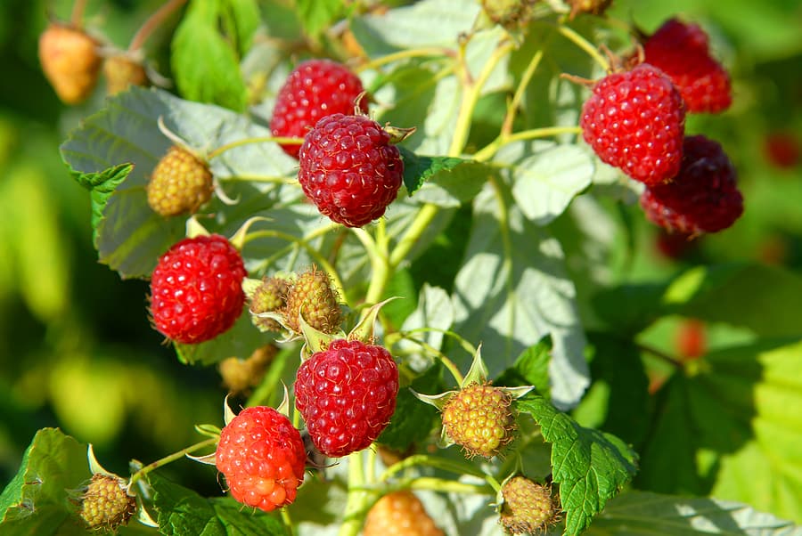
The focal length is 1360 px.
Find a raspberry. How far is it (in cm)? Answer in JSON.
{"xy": [636, 124], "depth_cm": 24.4}
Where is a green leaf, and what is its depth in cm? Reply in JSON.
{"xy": [143, 150], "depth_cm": 27.1}
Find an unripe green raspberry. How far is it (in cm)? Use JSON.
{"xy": [479, 419], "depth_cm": 22.6}
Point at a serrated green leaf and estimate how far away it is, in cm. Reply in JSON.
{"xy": [519, 294], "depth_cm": 28.9}
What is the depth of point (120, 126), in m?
0.271
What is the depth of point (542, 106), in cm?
29.6
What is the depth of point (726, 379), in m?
0.320
